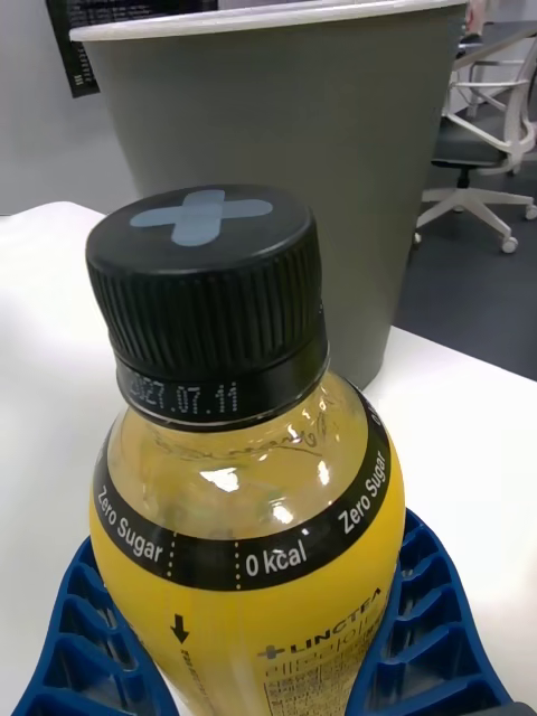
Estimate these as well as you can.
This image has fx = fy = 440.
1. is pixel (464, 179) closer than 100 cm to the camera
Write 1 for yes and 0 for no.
0
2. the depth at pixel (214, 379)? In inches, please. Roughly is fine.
3 in
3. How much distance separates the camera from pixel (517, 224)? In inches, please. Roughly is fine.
82 in
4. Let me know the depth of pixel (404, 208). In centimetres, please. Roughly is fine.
24 cm
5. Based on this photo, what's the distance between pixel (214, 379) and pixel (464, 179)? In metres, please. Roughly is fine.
2.41 m
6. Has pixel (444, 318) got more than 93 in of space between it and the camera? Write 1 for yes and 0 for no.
0
